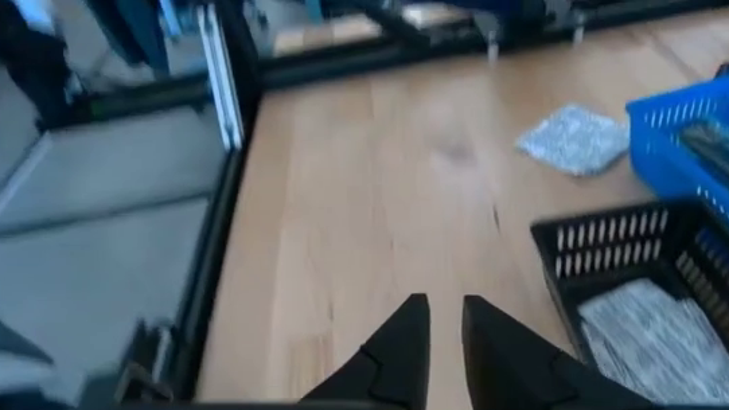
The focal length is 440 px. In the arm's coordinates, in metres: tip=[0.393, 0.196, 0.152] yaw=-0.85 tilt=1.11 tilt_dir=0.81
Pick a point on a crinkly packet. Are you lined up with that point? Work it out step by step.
Crinkly packet: at (666, 342)
Going straight down, the gripper lands: below the picture
Offset right in the picture ≈ 0.119 m
Offset up in the picture ≈ 0.071 m
Picture right, in the arm's axes = (cos(yaw), sin(yaw)) = (cos(-0.85), sin(-0.85)) = (0.660, -0.751)
Picture up, in the arm's axes = (-sin(yaw), cos(yaw)) = (0.751, 0.660)
Move = offset right × picture right + offset up × picture up = 0.119 × (0.660, -0.751) + 0.071 × (0.751, 0.660) = (0.132, -0.043) m
Target = tip + move = (0.393, 0.196) + (0.132, -0.043) = (0.525, 0.153) m
Length of the move = √(0.132² + (-0.043)²) = 0.139 m
Lined up (within 0.02 m)? 0.139 ≥ 0.02, so no
